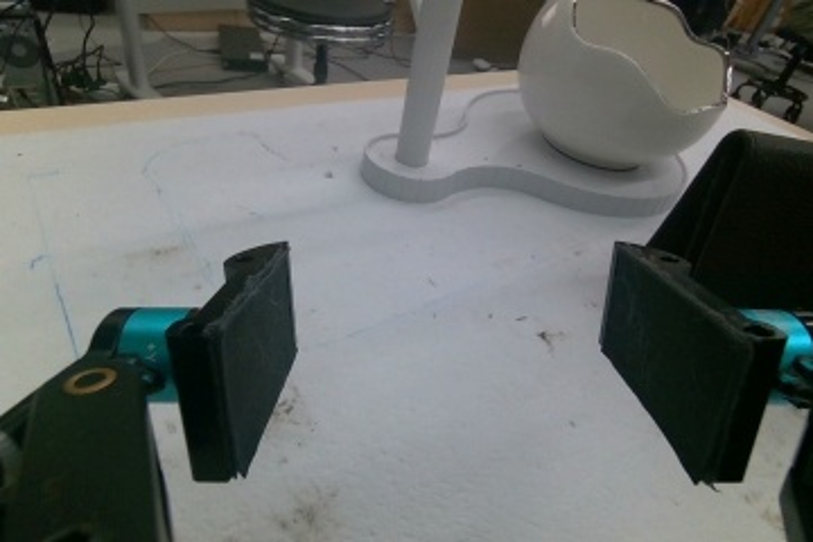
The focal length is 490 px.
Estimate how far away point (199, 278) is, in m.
0.21
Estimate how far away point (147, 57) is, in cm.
190.1
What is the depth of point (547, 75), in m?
0.30
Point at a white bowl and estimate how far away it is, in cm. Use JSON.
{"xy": [624, 82], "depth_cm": 27.3}
